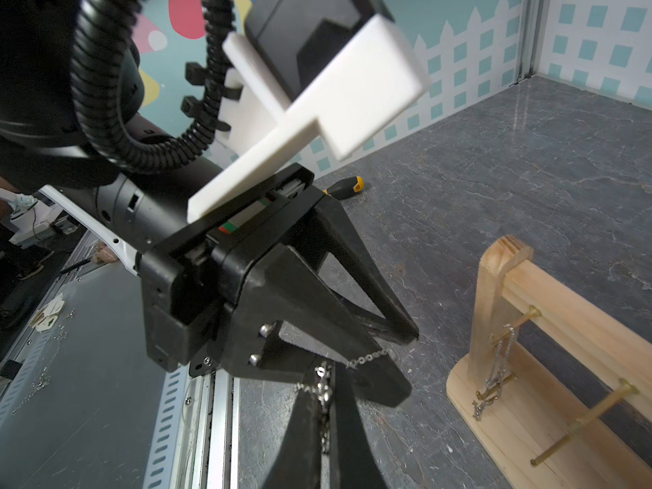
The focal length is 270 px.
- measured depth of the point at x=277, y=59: 0.08 meters.
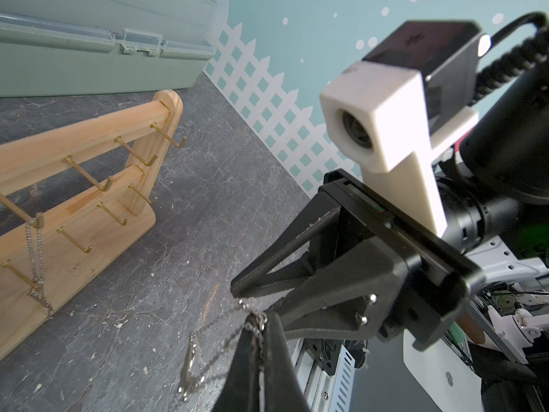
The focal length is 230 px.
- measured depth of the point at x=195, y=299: 0.32 meters.
